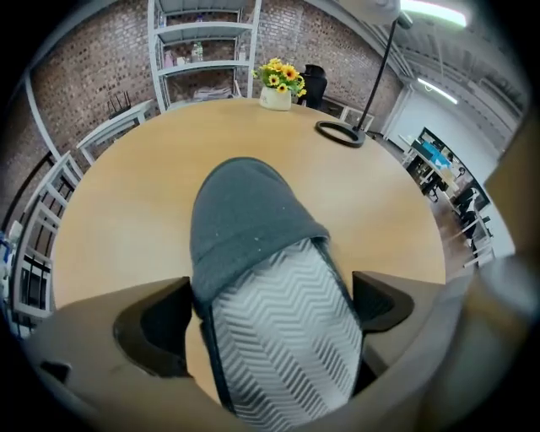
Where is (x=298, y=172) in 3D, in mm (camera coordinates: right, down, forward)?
(50, -81, 238)

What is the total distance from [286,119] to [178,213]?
48.8cm

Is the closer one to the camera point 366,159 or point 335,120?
point 366,159

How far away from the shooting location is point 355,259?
0.502 ft

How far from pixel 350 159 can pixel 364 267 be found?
293mm

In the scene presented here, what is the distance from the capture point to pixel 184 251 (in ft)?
0.438

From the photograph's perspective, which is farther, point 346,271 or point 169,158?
point 169,158

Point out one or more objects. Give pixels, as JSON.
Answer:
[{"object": "slipper", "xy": [252, 245]}]

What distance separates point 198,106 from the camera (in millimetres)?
485

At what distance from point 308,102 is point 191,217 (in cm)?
256.9

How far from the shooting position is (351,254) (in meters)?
0.156

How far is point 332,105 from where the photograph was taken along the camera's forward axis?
2.220 meters

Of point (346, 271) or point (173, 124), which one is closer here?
point (346, 271)

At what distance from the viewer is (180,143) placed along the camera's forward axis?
0.265 metres

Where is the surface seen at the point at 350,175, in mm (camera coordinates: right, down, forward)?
(181, -89, 261)

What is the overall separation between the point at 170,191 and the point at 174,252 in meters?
0.109

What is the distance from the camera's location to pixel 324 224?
17.9cm

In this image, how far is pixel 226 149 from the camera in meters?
0.256
